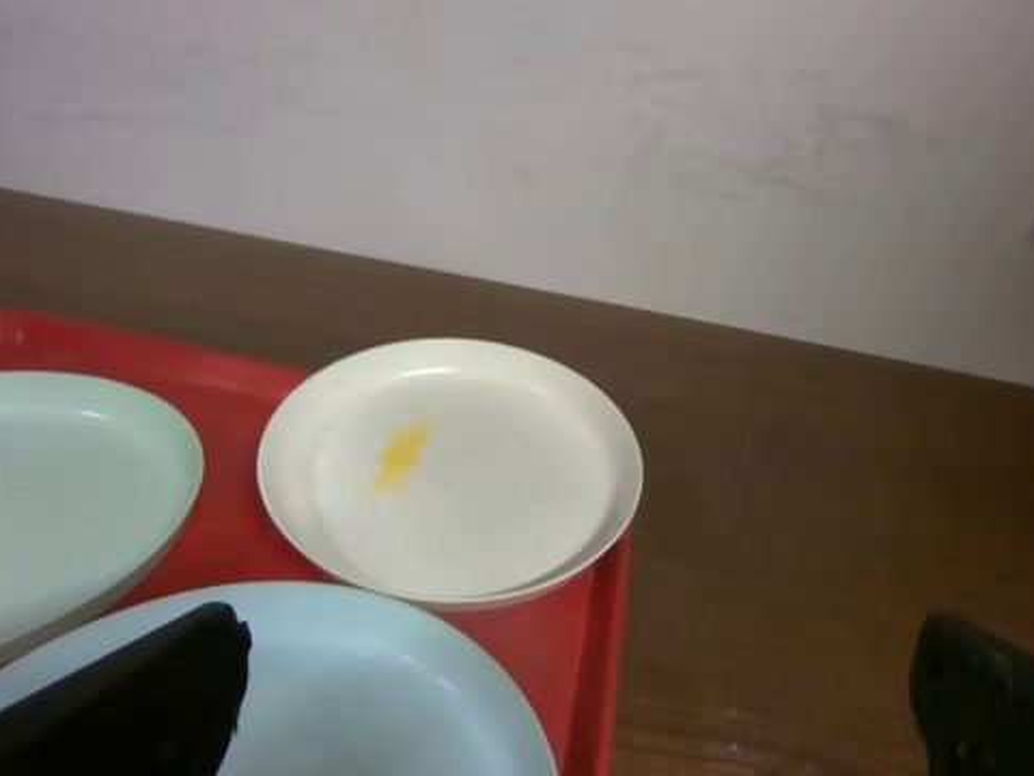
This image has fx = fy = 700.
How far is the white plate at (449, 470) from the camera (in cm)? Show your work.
Actual size ≈ 18.4 cm
Opposite edges: (273, 418), (628, 523)
Size in the image = √((628 − 273)² + (523 − 418)²) = 370 px
Distance from the camera = focal length × actual size / size in the image = 700 × 18.4 / 370 = 34.8 cm
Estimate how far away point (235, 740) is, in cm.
23.3
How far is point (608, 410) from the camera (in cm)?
39.6
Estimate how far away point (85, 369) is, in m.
0.401
